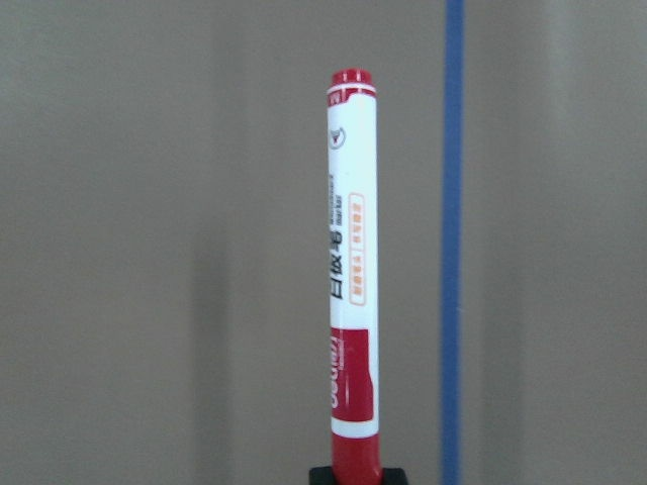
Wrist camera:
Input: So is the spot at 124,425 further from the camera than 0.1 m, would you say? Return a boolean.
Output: true
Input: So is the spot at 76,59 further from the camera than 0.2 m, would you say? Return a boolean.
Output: true
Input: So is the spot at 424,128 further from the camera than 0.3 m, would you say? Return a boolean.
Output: false
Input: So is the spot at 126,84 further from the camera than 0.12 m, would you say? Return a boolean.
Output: true
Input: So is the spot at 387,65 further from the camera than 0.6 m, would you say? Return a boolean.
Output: false
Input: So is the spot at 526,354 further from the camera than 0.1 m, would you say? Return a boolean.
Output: true
